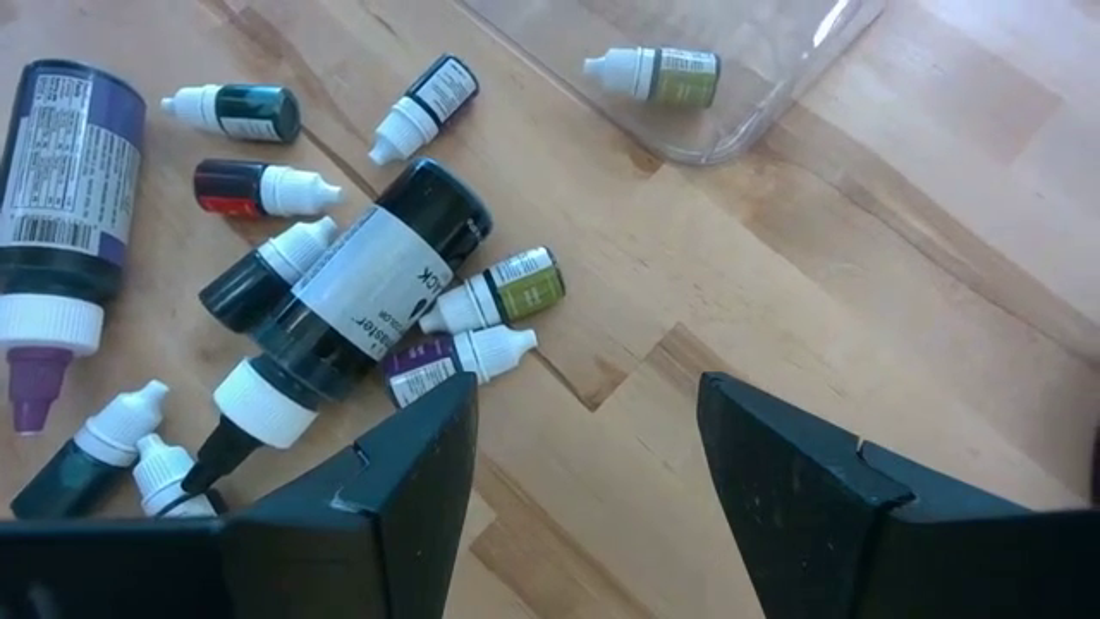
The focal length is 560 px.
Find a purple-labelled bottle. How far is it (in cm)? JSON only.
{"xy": [62, 189], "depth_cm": 17.5}
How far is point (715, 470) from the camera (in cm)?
9.7
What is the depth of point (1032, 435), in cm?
18.2
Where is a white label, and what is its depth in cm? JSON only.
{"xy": [344, 301], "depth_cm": 16.1}
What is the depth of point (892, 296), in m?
0.196
